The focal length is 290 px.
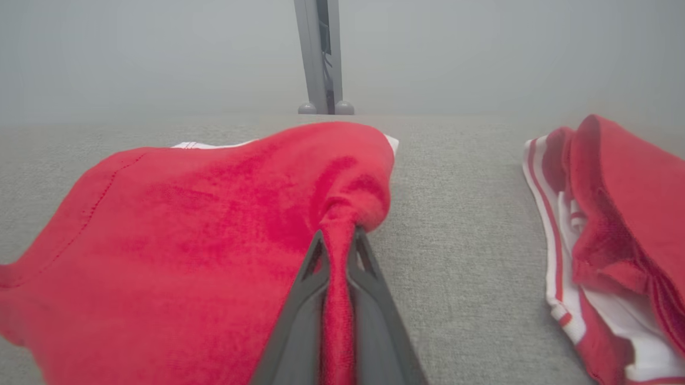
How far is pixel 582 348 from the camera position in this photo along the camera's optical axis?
123mm

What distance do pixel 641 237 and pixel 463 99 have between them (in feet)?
1.624

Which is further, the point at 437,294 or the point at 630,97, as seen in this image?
the point at 630,97

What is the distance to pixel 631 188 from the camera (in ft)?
0.499

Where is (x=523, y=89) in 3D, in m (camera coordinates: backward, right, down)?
(-0.551, 0.334, -0.190)

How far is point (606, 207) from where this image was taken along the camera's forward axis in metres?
0.152

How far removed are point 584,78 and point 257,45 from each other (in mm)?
591

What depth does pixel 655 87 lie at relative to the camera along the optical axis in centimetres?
51.8

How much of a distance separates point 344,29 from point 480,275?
0.489 m

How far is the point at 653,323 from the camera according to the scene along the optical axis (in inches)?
4.73

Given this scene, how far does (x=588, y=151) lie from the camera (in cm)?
17.2

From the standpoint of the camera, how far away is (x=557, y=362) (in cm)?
12.7

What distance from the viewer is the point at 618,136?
0.169m

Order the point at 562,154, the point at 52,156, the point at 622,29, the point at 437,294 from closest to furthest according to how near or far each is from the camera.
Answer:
the point at 437,294, the point at 562,154, the point at 52,156, the point at 622,29

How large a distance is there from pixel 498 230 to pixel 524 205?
34 millimetres

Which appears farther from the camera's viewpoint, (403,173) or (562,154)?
(403,173)

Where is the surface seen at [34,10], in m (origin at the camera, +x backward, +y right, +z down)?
(-0.518, -0.583, -0.348)

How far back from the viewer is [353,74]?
56.8cm

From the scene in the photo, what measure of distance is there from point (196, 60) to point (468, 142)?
0.545 meters

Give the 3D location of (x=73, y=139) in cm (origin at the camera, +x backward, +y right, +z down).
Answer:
(-32.0, -30.8, -6.1)

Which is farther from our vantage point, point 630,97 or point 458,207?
point 630,97

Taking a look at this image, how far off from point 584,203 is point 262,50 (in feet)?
1.803

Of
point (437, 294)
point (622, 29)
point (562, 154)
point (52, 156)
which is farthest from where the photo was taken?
point (622, 29)
